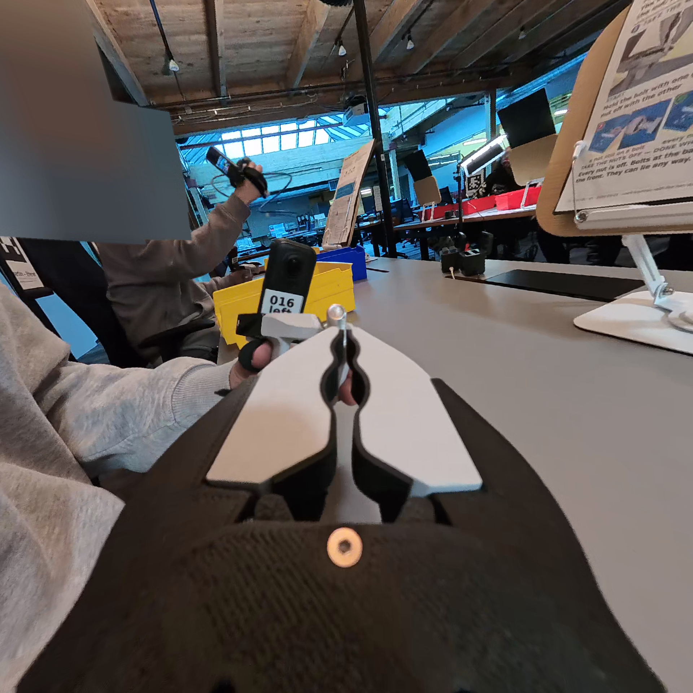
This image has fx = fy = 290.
The real-world distance between pixel (383, 30) and pixel (181, 27) is approximately 281.0 centimetres.
Between pixel (614, 580) and pixel (487, 0), the distance is 647.4 centimetres.
Comparing pixel (181, 27) with pixel (614, 580), the object at greater depth is pixel (181, 27).
Relative to the camera, pixel (487, 0) sits at a depth of 400.3 centimetres.
